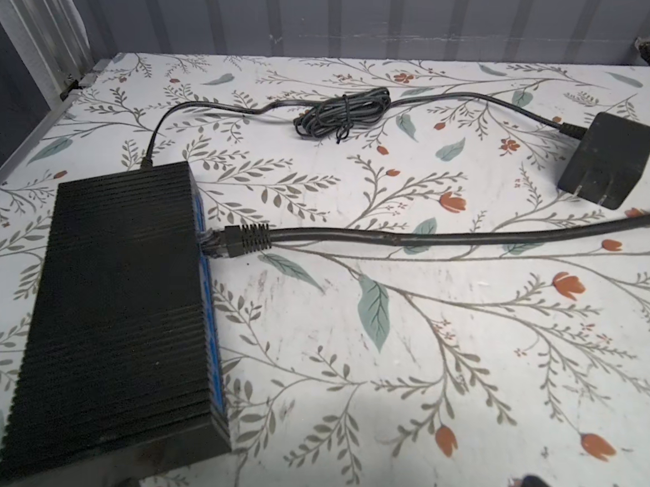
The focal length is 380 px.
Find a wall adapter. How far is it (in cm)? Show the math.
Pixel: (604, 168)
Edge pixels: (590, 201), (624, 119)
Size in the image = sqrt((624 - 590)^2 + (201 - 119)^2) = 89 px
Physical size: about 5.2 cm
Depth = focal length * physical size / size in the image = 380 * 5.2 / 89 = 22.2 cm
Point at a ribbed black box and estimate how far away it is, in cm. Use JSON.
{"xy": [116, 406], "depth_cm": 12.5}
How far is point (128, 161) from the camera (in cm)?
24.9
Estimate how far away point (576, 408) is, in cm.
15.1
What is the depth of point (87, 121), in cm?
27.7
